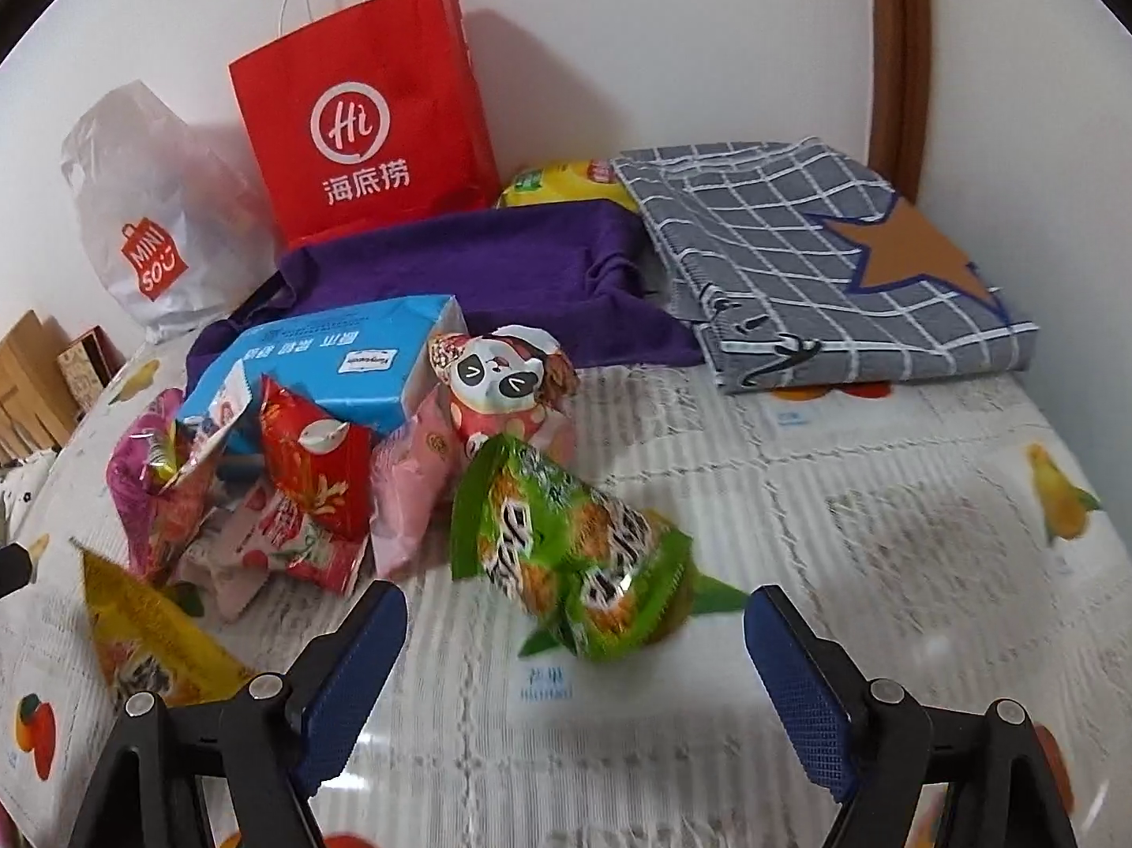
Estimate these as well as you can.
<question>Any idea how wide the green packet at (565, 553) is in mm? Answer in JSON.</question>
<answer>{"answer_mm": 45}</answer>
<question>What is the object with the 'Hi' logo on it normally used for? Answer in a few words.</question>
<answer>Carrying things</answer>
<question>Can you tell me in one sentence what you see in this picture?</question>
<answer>Your gripper is open over a table with a fruit-patterned covering, holding small snack packets, a panda figure, a blue package, folded fabrics and shopping bags.</answer>
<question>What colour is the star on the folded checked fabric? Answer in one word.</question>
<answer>Brown</answer>
